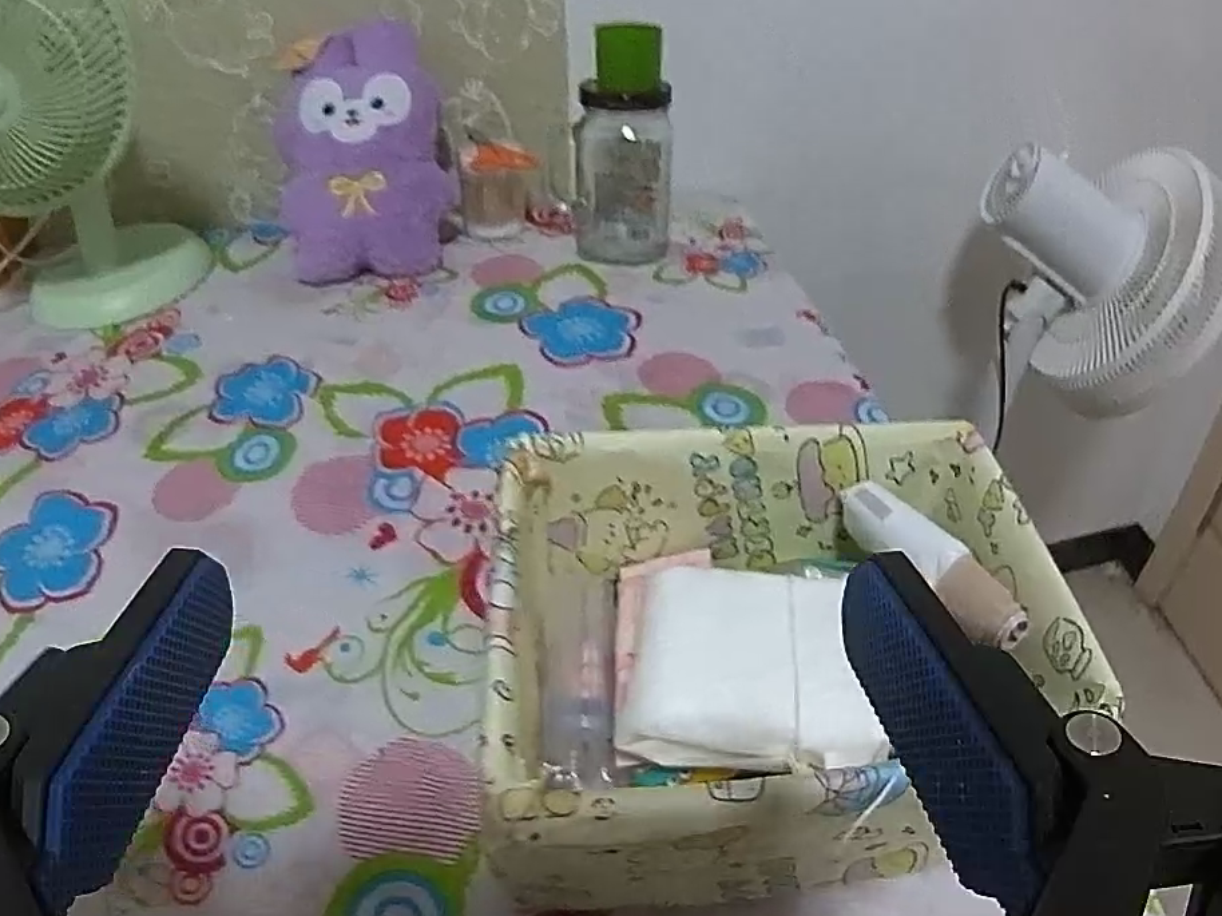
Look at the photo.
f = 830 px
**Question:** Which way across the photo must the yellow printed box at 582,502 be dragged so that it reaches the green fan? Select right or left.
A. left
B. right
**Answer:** A. left

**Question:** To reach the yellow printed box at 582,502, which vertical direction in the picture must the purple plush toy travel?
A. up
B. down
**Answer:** B. down

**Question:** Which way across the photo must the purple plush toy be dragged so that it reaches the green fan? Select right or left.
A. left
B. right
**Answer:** A. left

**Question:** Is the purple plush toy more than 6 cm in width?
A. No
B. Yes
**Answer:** B. Yes

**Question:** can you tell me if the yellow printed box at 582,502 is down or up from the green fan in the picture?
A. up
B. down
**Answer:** B. down

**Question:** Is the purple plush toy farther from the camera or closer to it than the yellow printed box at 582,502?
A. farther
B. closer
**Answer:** A. farther

